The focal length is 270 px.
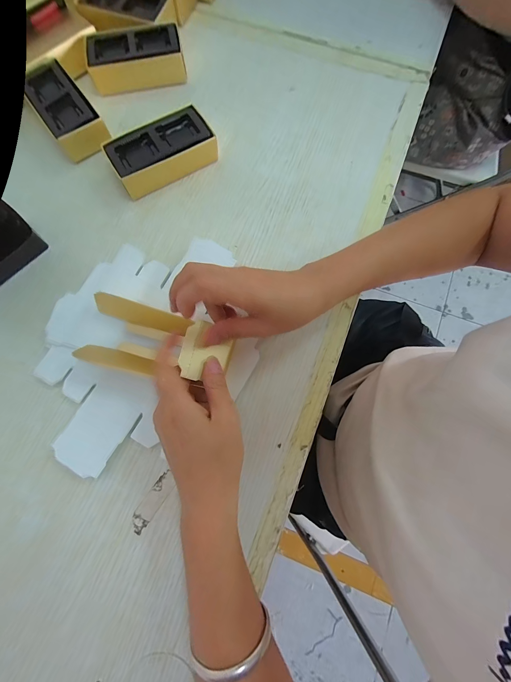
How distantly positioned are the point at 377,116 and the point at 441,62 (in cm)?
44.6

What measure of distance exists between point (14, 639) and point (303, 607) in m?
0.919

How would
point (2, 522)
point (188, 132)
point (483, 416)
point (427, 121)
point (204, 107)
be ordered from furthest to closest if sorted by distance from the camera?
point (427, 121) > point (204, 107) > point (188, 132) > point (2, 522) > point (483, 416)

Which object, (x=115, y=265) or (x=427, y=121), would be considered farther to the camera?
(x=427, y=121)

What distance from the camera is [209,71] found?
1.191ft

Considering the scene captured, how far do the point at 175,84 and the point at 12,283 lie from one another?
1.054ft

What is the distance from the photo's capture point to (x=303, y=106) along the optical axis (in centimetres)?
34.6

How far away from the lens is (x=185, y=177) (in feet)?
1.071

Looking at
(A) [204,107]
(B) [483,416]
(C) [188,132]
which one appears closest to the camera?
(B) [483,416]

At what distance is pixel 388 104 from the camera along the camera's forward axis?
1.136 feet

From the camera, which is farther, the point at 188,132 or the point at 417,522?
the point at 188,132

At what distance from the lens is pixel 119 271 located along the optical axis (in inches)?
11.26

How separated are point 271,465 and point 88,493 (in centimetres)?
16.9

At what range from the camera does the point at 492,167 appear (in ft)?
2.191

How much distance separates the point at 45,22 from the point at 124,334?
42.6cm

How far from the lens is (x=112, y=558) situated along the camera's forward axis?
0.239 meters

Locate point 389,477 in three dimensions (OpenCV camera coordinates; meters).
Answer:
(0.111, 0.113, 0.227)

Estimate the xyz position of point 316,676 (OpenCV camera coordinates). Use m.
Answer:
(0.176, 0.977, 0.798)

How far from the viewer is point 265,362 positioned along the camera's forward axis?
10.73 inches

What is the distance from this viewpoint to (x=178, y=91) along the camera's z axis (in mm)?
359

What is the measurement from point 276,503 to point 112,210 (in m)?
0.358

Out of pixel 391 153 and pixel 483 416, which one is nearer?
pixel 483 416

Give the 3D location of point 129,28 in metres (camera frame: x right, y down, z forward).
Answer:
(-0.155, -0.385, 0.337)
